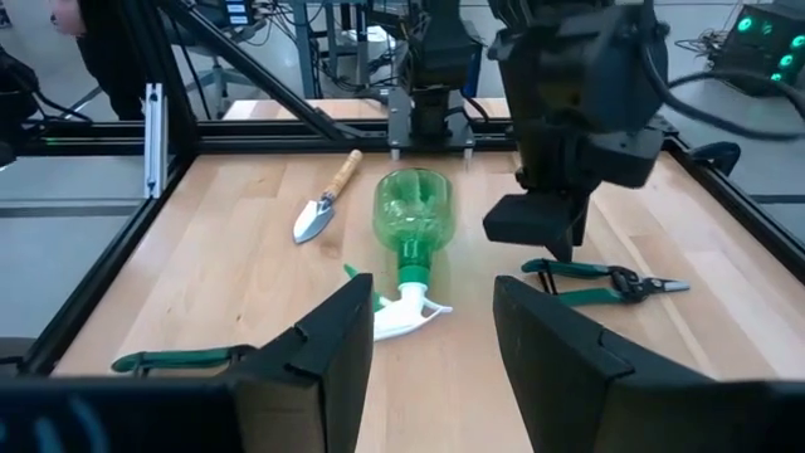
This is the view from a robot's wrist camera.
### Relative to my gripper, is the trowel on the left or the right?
left

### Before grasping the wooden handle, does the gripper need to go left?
Yes.

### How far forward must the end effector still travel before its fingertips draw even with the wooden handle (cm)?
43

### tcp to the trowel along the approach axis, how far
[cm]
36

